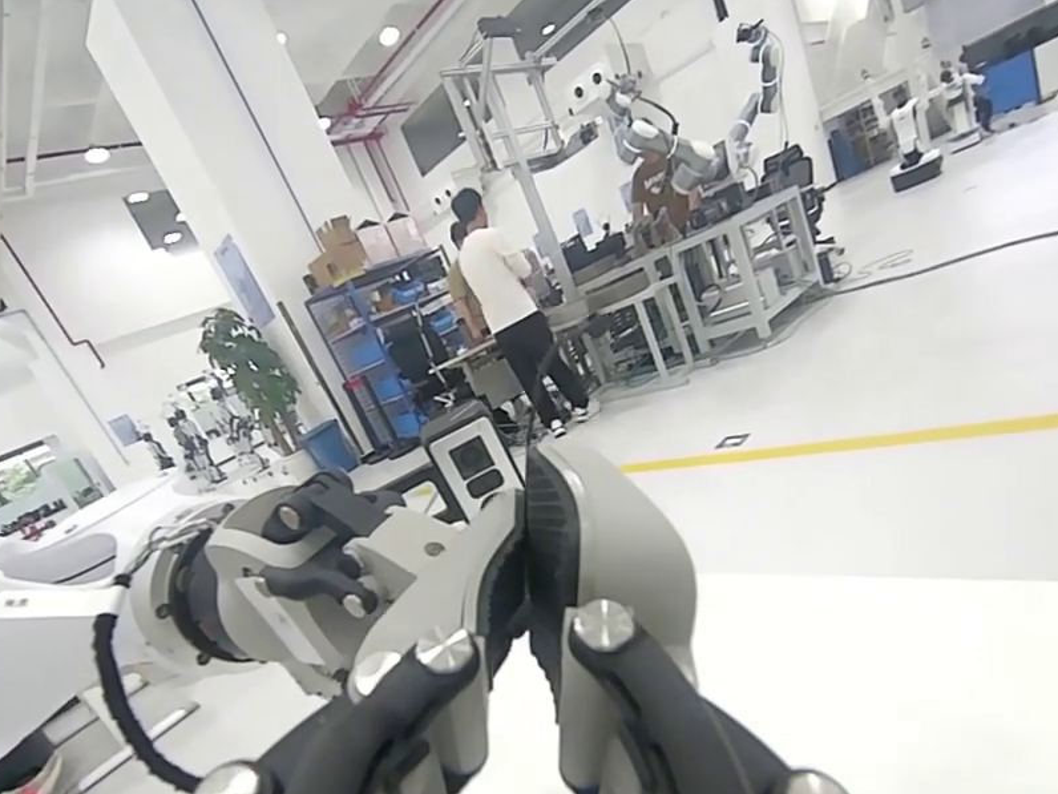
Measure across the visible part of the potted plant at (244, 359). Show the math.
Actual span ~ 131.5 cm
Edges: (212, 314), (301, 439)
Span in pixels = sqrt((301 - 212)**2 + (439 - 314)**2) = 153 px
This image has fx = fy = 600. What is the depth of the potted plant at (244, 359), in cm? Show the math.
Depth = focal length * actual span / span in pixels = 600 * 131.5 / 153 = 515.7 cm
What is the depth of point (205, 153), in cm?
448.5
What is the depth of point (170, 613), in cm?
23.1
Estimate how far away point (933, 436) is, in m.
1.94
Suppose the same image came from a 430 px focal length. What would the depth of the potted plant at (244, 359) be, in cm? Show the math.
Depth = focal length * actual span / span in pixels = 430 * 131.5 / 153 = 369.6 cm
